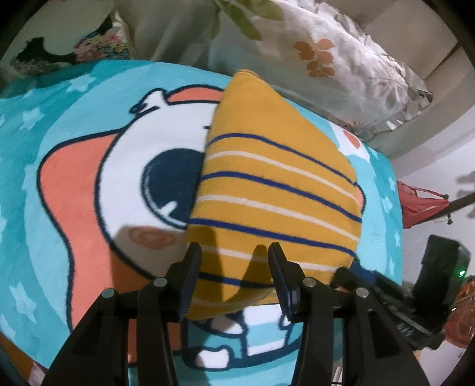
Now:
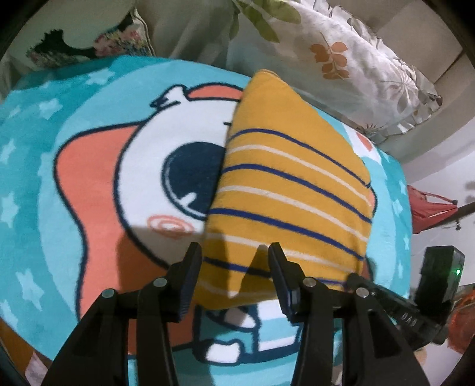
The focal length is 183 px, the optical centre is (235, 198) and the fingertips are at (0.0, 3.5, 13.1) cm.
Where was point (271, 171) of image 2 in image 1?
[249, 177]
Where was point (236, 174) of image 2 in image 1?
[214, 182]
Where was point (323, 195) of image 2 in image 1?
[306, 198]
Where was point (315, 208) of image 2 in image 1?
[297, 212]
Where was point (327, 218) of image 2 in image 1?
[311, 221]
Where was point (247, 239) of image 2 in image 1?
[227, 248]
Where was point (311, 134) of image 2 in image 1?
[292, 136]
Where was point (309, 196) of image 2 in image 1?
[291, 201]
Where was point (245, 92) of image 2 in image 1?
[224, 94]
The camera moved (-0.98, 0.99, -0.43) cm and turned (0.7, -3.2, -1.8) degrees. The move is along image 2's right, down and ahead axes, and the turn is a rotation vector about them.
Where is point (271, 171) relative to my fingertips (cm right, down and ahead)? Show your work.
Same point in image 1: (249, 177)
Lens distortion: small
Corrected for the turn = (249, 177) rotated by (-0.7, 3.2, 1.8) degrees = (260, 180)
Parallax in x = 260 − 271 = -11 px
Pixels from centre = 260 − 235 = 25 px
Depth = (focal length × move right − pixels from centre × move ahead) / parallax = (183 × (-0.98) − 25 × (-0.43)) / (-11) = (-179.34 − (-10.75)) / (-11) = -168.59 / (-11) = 15.3 cm
Right of the camera = (x − centre x) × depth / focal length = (271 − 235) × 15.3 / 183 = 3.0 cm
Down from the camera = (y − centre y) × depth / focal length = (171 − 198) × 15.3 / 183 = -2.3 cm
From the fingertips = (right, down, depth) − fingertips = (3.0, -2.3, 15.3) − (0.0, 3.5, 13.1) = (3.0, -5.8, 2.2) cm
If I closed now, would that point be between the fingertips? no
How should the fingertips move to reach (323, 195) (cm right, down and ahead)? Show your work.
Same point in image 1: (306, 198)
Lens distortion: small
Corrected for the turn = (306, 198) rotated by (-0.7, 3.2, 1.8) degrees = (318, 203)
Parallax in y = 203 − 195 = 8 px, too small to triangulate
Depth ≈ 16.0 cm
Right of the camera ≈ 8.4 cm
Down from the camera ≈ -0.3 cm
From the fingertips = (right, down, depth) − fingertips = (8.4, -0.3, 16.0) − (0.0, 3.5, 13.1) = (8.4, -3.8, 2.9) cm
If I closed now, would that point be between the fingertips? no
